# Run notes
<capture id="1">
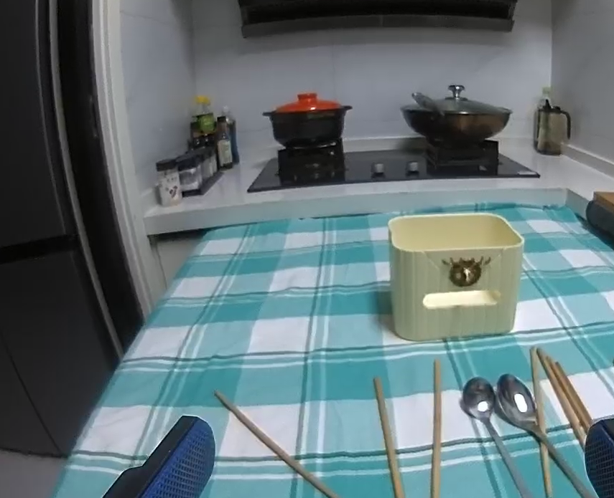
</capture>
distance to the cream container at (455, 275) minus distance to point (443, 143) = -0.676 m
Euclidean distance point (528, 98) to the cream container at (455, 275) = 1.235 m
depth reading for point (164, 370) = 0.542 m
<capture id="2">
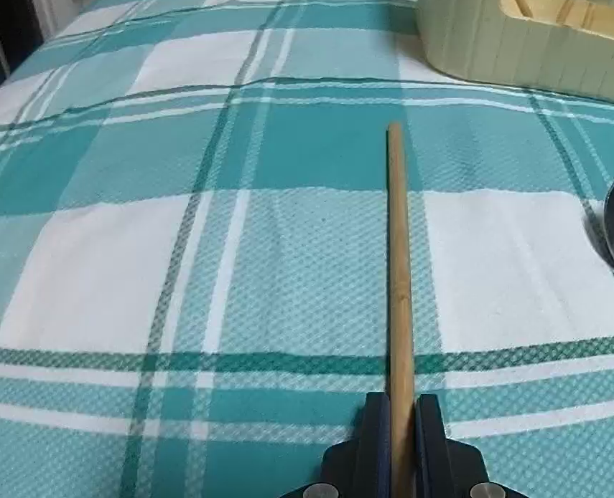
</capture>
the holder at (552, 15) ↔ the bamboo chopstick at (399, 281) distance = 0.185 m
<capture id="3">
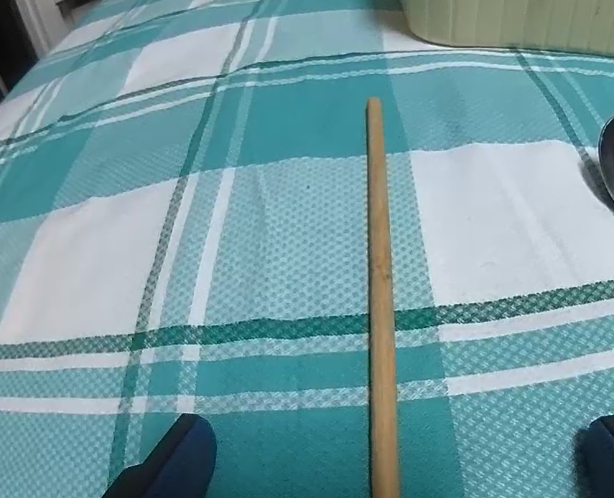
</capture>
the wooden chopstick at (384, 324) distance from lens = 0.123 m
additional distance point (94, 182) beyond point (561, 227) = 0.067 m
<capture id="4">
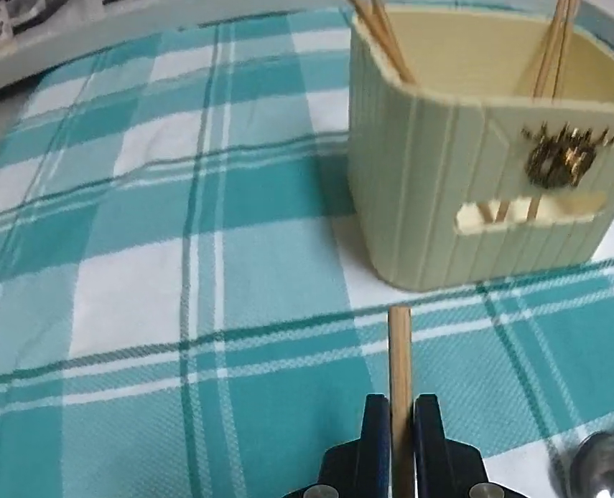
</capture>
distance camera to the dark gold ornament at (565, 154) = 0.173 m
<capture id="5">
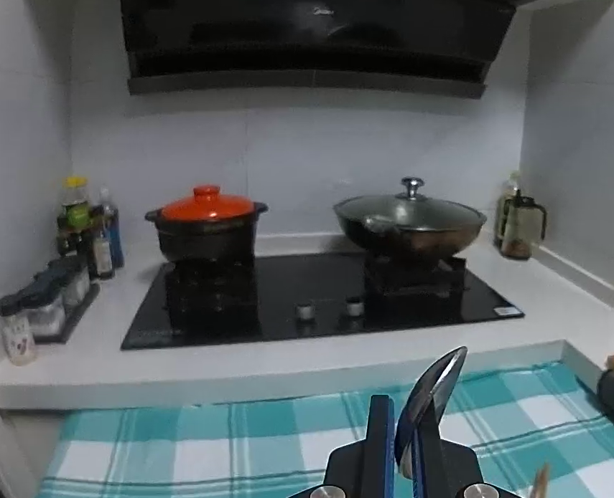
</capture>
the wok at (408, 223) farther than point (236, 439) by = 0.242 m
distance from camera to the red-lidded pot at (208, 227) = 0.804 m
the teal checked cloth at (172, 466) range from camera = 0.516 m
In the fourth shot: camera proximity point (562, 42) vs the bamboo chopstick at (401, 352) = the bamboo chopstick at (401, 352)
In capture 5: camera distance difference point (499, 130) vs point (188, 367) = 0.511 m
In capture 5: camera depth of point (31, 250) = 0.812 m
